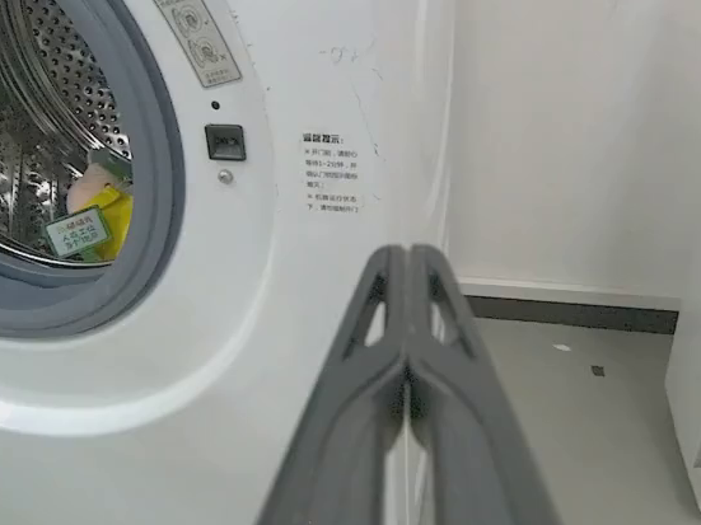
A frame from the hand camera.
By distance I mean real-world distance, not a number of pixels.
the spot at (470, 17)–the spot at (303, 226) distance ... 52.1 cm
the spot at (159, 127) distance from lens ... 37.5 cm
distance between the spot at (509, 289) and the spot at (574, 50) ... 36.9 cm
line length the spot at (218, 220) to the spot at (159, 127) ... 6.6 cm
the spot at (509, 289) range from camera ... 95.3 cm
depth of the spot at (467, 111) ... 82.6 cm
lens-to-spot at (218, 220) distance ... 40.3 cm
